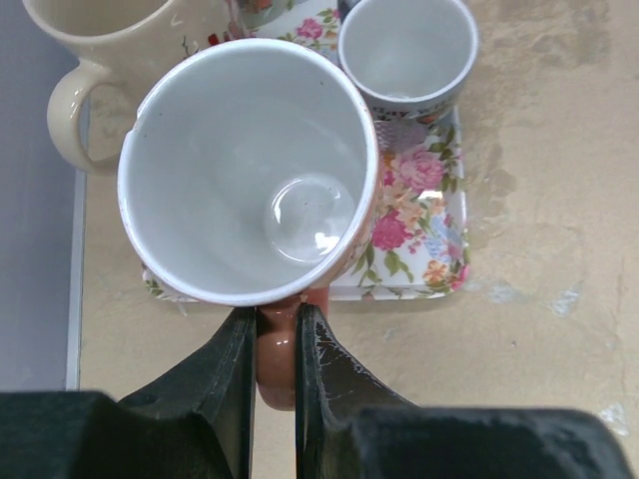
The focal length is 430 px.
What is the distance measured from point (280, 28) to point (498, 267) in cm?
23.6

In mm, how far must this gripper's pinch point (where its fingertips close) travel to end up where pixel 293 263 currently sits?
29

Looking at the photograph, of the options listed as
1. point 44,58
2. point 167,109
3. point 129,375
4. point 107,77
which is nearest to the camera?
point 167,109

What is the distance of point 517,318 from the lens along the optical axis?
10.51 inches

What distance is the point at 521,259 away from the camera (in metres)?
0.274

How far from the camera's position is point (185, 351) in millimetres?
287

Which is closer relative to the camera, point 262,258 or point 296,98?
point 296,98

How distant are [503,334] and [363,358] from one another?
87 mm

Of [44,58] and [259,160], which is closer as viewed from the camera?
[259,160]

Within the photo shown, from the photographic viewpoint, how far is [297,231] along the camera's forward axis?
0.573 feet

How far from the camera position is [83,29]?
206 millimetres

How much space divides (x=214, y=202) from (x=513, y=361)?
209 mm

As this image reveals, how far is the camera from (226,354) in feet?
0.316

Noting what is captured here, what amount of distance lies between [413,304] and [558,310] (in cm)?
8.6

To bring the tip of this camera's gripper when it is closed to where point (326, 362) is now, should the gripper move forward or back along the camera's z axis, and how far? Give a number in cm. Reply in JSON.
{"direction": "back", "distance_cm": 5.5}

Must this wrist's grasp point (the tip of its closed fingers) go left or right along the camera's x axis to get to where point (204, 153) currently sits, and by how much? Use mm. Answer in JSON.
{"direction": "left", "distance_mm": 25}

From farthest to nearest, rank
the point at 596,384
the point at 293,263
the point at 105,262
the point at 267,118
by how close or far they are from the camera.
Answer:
the point at 105,262
the point at 596,384
the point at 293,263
the point at 267,118

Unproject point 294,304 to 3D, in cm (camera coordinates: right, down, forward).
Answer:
(-0.8, 2.0, 13.0)

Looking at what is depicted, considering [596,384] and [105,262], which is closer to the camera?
[596,384]

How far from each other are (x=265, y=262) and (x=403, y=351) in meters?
0.144

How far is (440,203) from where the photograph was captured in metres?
0.285

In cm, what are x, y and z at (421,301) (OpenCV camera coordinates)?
(6.5, 4.0, 27.6)

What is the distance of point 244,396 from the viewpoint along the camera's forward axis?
0.294ft

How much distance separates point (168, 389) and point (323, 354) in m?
0.035

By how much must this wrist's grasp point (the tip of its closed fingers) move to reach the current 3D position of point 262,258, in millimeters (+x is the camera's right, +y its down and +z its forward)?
(-9, -19, 18)

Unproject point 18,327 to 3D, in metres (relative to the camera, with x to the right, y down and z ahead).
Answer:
(-0.209, 0.061, 0.286)

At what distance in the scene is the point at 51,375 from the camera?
305 millimetres
